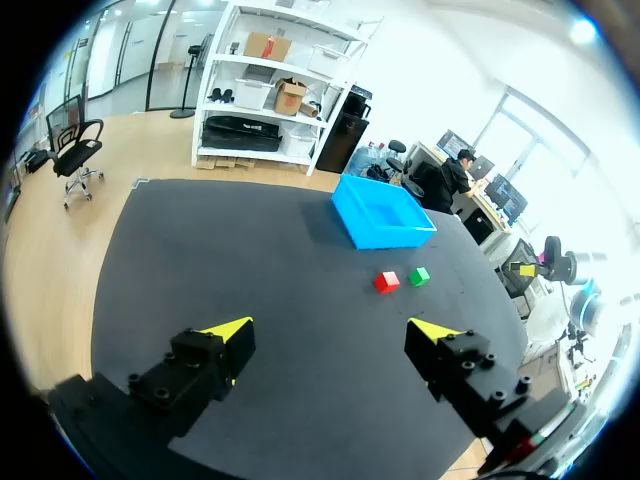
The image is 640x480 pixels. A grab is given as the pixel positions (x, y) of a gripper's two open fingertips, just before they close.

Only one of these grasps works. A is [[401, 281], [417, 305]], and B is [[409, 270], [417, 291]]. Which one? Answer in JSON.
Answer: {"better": "B", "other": "misses"}

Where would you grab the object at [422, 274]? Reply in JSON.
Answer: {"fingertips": [[407, 269], [422, 291]]}

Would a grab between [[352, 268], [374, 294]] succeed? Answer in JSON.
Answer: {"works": false, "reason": "misses"}

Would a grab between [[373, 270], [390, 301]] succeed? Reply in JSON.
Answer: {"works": true}

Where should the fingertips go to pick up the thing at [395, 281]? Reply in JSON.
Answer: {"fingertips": [[374, 272], [394, 296]]}

